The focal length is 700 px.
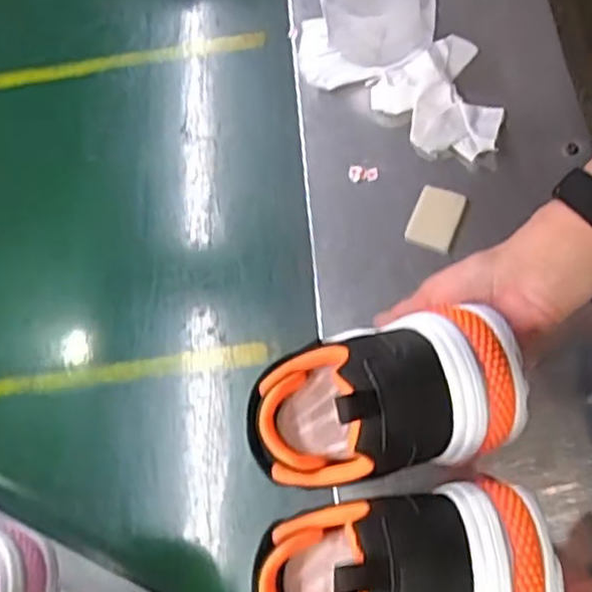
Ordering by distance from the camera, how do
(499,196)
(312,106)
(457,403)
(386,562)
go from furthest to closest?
(312,106), (499,196), (457,403), (386,562)

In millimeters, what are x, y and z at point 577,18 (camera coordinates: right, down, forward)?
(642, -638, 1459)

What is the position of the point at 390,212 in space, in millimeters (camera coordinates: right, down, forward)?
(88, -77, 629)

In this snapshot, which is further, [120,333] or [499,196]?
[120,333]

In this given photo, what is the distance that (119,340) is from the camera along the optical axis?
67.3cm

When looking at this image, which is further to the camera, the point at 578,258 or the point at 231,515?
the point at 231,515

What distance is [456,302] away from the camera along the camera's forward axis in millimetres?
390

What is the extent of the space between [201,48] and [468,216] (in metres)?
0.36

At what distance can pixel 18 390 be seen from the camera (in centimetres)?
67.8

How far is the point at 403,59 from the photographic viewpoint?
65.8 centimetres

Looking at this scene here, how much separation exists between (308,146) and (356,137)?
1.84 inches

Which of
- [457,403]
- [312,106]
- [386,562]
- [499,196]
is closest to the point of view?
[386,562]

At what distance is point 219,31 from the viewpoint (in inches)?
30.44

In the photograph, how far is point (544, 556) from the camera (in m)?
0.32

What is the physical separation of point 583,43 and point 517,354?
1.33 meters

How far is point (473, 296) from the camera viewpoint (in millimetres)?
385

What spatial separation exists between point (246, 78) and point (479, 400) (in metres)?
0.51

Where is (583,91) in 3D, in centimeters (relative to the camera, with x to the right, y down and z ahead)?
(58.4, -41.6, 130.9)

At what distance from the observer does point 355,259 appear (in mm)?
622

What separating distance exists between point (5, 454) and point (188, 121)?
34.3 cm

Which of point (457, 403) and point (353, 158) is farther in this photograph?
point (353, 158)

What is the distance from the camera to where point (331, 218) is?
0.63 meters

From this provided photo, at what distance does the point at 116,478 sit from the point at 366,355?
346 millimetres
